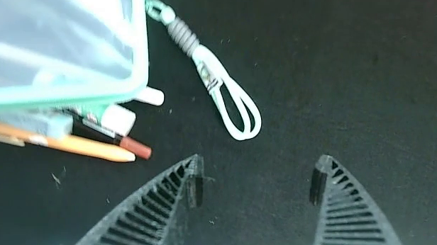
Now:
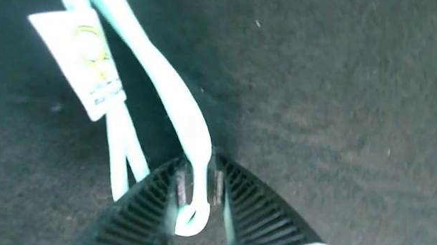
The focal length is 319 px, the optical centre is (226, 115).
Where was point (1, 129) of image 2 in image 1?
[167, 113]
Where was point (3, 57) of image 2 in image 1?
[166, 85]
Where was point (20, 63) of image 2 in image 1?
[172, 87]
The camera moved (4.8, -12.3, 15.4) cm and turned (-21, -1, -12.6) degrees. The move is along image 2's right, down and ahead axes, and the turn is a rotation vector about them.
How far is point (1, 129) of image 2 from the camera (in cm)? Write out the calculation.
In image 1: (167, 113)
Lens distortion: small
With the camera's turn undone = (167, 113) rotated by (21, 1, 12.6) degrees = (184, -22)
Shift in x = 184 − 1 = 183 px
Pixels from centre = 184 − 226 = -42 px
Depth = (focal length × move right − pixels from centre × move ahead) / shift = (319 × 4.8 − (-42) × 15.4) / 183 = (1531.2 − (-646.8)) / 183 = 2178 / 183 = 11.9 cm
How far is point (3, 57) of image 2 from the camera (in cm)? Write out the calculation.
In image 1: (166, 85)
Lens distortion: small
With the camera's turn undone = (166, 85) rotated by (21, 1, 12.6) degrees = (188, -56)
Shift in x = 188 − 3 = 185 px
Pixels from centre = 188 − 226 = -38 px
Depth = (focal length × move right − pixels from centre × move ahead) / shift = (319 × 4.8 − (-38) × 15.4) / 185 = (1531.2 − (-585.2)) / 185 = 2116.4 / 185 = 11.4 cm
